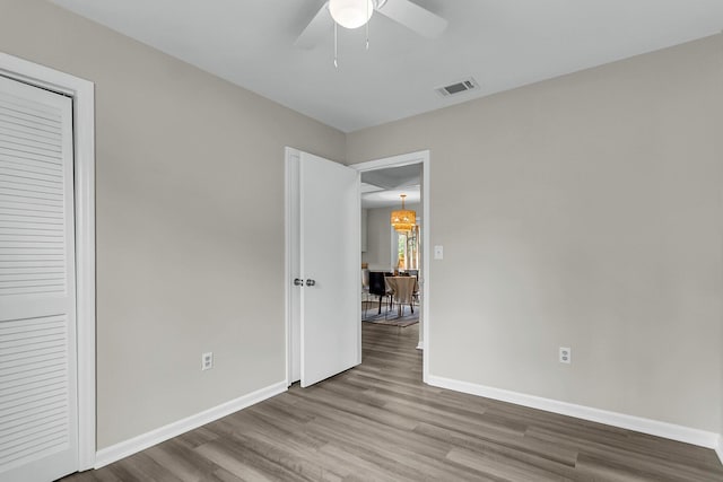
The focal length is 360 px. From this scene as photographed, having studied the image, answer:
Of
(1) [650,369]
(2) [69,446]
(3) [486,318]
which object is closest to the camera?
(2) [69,446]

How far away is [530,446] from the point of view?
2.22 metres

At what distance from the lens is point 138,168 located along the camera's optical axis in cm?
224

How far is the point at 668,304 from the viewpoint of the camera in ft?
7.64

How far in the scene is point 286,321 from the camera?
3.19 meters

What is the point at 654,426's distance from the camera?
2.35 m

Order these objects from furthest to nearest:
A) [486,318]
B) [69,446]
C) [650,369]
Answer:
[486,318] > [650,369] > [69,446]

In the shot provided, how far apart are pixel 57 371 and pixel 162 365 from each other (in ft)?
1.76

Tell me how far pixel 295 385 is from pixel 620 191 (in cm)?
300

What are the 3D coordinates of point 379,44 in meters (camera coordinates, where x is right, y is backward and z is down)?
(0.11, -2.31, -1.26)

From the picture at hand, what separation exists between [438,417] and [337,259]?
1662 mm

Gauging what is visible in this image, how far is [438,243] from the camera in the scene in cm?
328

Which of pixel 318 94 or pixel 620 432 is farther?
pixel 318 94

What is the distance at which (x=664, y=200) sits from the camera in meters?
2.36

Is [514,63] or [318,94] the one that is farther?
[318,94]

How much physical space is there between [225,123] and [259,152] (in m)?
0.35

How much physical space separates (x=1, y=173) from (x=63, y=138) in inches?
13.1

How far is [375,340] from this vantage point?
502cm

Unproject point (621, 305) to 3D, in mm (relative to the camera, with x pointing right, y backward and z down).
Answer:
(1778, -2473, 440)

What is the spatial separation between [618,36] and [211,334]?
3.32 m

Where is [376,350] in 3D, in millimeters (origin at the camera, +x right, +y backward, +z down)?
(188, -4473, 1354)

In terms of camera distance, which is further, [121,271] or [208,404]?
[208,404]

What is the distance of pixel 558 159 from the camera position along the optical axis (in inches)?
107
